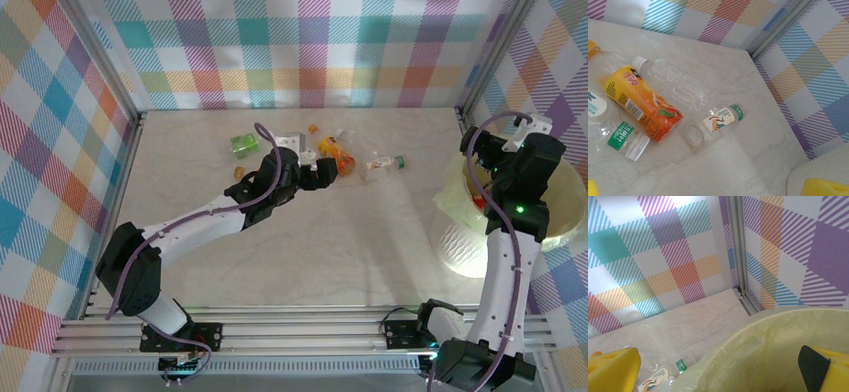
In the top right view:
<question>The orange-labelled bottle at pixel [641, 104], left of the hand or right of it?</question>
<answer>left</answer>
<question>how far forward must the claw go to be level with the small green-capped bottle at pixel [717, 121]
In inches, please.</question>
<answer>9.9</answer>
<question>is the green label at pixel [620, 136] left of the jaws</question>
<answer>yes</answer>
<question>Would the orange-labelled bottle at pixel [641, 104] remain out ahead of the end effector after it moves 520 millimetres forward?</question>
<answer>no</answer>
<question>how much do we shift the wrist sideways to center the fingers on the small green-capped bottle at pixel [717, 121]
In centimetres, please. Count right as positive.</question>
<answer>3.5</answer>
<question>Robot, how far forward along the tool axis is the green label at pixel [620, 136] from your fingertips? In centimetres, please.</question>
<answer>16.6</answer>
